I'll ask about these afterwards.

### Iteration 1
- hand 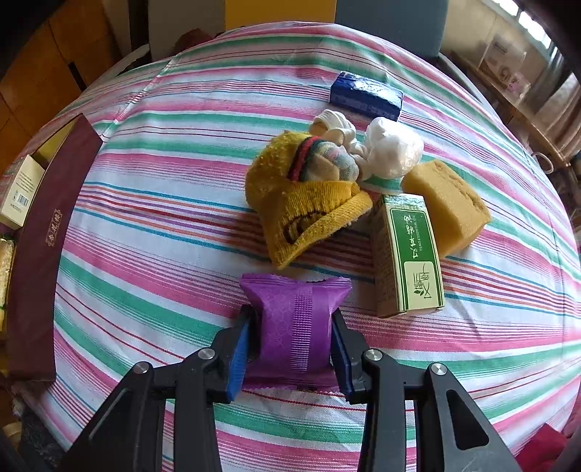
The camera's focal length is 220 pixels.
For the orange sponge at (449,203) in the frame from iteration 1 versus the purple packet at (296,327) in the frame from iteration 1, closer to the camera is the purple packet.

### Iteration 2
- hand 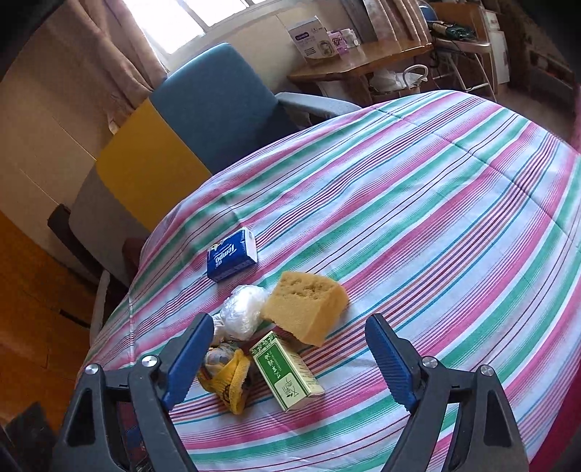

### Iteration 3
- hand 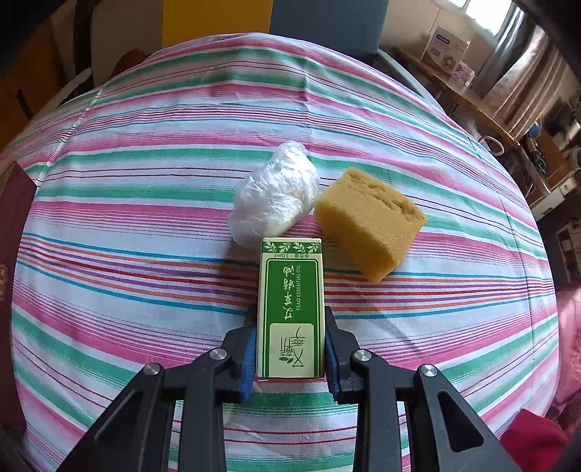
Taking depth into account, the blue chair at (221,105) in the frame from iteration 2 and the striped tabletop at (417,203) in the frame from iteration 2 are 80.3 cm apart.
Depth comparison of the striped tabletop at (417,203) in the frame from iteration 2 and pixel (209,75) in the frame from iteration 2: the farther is pixel (209,75) in the frame from iteration 2.
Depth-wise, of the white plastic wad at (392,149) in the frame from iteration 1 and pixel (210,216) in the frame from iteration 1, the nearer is the white plastic wad at (392,149) in the frame from iteration 1.
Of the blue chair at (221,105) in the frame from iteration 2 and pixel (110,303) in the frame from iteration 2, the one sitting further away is pixel (110,303) in the frame from iteration 2.
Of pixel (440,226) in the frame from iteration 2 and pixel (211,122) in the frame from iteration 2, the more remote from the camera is pixel (211,122) in the frame from iteration 2.
